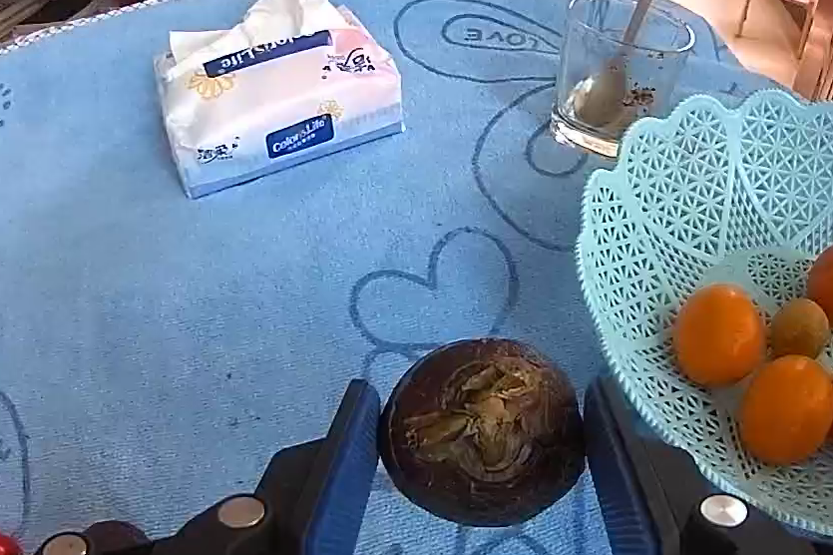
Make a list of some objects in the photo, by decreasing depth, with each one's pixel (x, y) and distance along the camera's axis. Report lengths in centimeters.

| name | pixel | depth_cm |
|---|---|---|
| orange fruit | [800, 326] | 22.2 |
| orange fruit | [718, 334] | 22.0 |

